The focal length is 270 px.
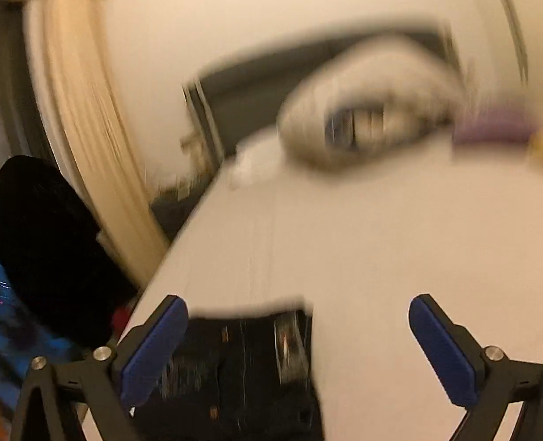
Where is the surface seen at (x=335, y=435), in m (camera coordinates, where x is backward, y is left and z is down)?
(-0.251, -0.072, 0.270)

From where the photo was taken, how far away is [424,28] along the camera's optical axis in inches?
62.09

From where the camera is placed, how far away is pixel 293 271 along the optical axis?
23.25 inches

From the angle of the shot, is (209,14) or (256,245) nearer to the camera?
(256,245)

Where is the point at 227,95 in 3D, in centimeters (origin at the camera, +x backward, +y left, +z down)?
(-185.0, 34.8, -92.9)

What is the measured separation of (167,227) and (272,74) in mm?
1362

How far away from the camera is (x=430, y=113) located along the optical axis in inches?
39.88

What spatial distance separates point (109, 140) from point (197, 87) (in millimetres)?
771

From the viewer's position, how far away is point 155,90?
1876 mm

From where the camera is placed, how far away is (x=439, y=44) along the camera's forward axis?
61.81 inches

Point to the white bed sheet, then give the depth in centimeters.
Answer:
(384,242), 56.0 centimeters

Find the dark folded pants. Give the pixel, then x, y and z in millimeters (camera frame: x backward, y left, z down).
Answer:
[237,378], at (-358, 56, 239)

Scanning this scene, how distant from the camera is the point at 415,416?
22.8 centimetres

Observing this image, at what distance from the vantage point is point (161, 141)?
2.06 m

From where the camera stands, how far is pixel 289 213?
33.79 inches

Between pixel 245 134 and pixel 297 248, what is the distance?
58.76 inches

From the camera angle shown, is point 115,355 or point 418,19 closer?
point 115,355

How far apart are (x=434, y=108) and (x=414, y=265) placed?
0.95m

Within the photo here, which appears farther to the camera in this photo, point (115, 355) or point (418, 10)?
point (418, 10)
